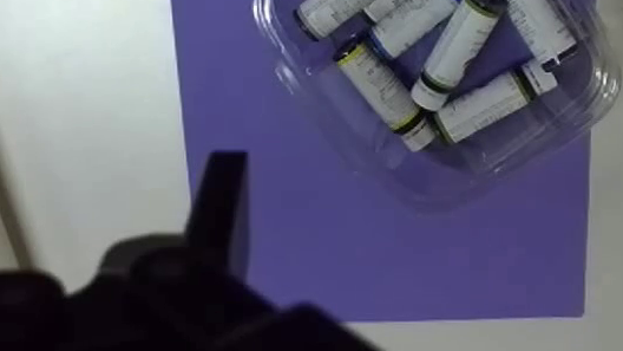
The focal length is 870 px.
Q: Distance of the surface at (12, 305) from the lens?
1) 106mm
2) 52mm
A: 1
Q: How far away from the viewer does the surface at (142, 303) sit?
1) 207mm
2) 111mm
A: 2
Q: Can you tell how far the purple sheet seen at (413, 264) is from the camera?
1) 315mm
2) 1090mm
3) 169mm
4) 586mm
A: 4
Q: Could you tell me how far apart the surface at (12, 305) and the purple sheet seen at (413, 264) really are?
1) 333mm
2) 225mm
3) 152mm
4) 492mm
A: 4
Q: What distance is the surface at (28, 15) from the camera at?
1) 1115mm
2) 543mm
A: 2
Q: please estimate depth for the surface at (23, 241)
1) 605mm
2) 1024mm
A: 1
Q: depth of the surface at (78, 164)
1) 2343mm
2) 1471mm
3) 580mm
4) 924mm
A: 3
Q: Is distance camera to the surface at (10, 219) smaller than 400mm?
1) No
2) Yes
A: 1
